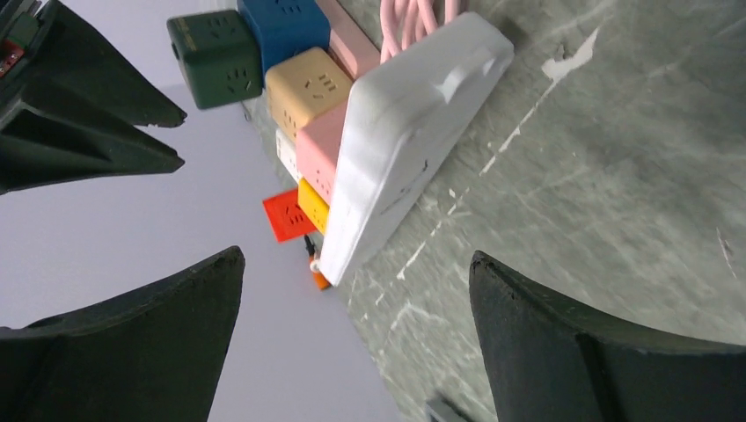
[request] Which half of the picture would contain the green cube at (213, 43), right or left, after a flip that keeps the top and bottom edges where they are?
[reply] right
[request] To centre the green cube at (213, 43), which direction would be counterproductive to pan, right or left?
[reply] right
[request] Sideways bump of the plug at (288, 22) with the gripper: trailing edge is right or left, camera view?
[reply] right
